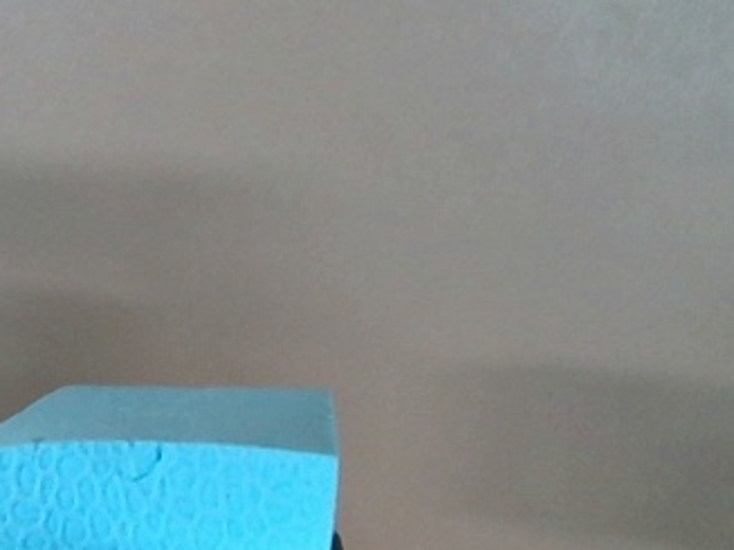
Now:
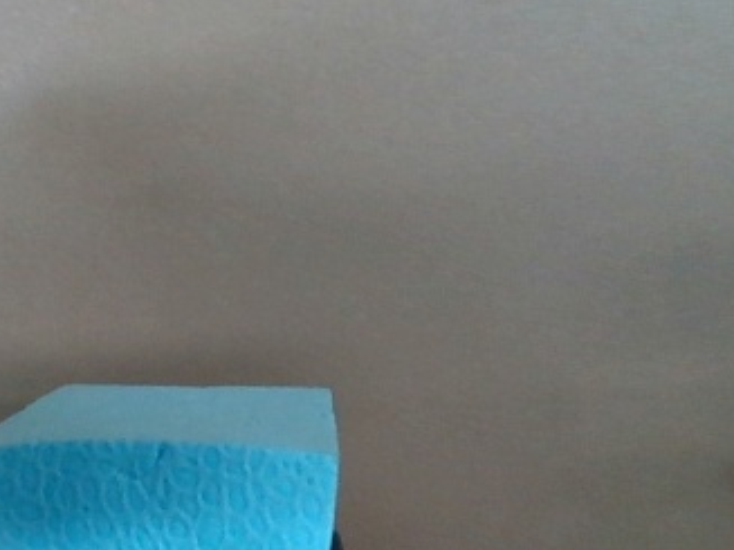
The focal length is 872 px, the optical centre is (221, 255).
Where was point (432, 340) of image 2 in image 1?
hidden
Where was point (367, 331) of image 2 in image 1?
hidden
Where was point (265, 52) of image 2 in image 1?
out of view
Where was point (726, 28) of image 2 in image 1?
[275, 382]
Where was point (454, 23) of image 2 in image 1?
[109, 321]
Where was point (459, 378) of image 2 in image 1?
hidden
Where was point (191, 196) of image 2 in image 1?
out of view
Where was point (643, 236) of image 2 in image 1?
hidden
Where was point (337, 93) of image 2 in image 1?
[27, 339]
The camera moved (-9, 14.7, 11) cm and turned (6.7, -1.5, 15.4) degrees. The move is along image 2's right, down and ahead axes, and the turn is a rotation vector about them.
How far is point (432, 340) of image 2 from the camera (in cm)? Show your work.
Same point in image 1: hidden, so can't triangulate
Depth by eye ~ 26.3 cm
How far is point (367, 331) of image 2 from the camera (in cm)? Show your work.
Same point in image 1: hidden, so can't triangulate
Depth by eye ~ 26.6 cm
